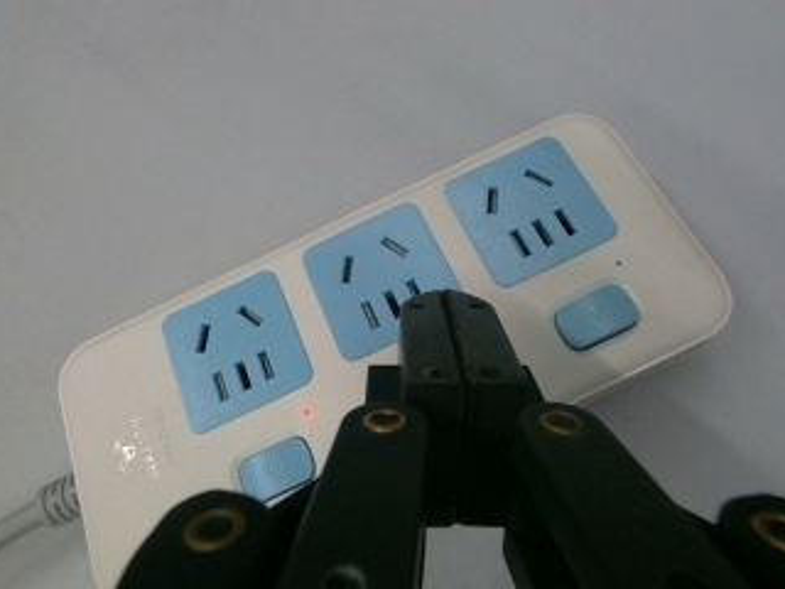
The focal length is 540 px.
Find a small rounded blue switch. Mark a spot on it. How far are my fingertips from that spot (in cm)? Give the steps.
Where the fingertips would meet: pixel (428, 325), depth ≈ 11.2 cm
Small rounded blue switch: pixel (599, 315), depth ≈ 12.5 cm
Forward = object depth − fingertip depth = 12.5 − 11.2 = 1.3 cm
Right of the fingertips ≈ 4.1 cm
Down from the fingertips ≈ -0.2 cm
Straight-line distance = √(forward² + right² + down²) = √(1.3² + 4.1² + (-0.2)²) = 4.3 cm
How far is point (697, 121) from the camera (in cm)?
16.9
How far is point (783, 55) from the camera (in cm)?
17.1
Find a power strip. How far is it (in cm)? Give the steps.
Position in the image: (212, 391)
Opposite edges: (80, 490), (672, 211)
Span in pixels = √((672 − 80)² + (490 − 211)²) = 654 px
Actual span ≈ 16.3 cm
Distance from the camera = focal length × actual span ÷ span in pixels = 540 × 16.3 ÷ 654 = 13.5 cm
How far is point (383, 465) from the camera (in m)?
0.06
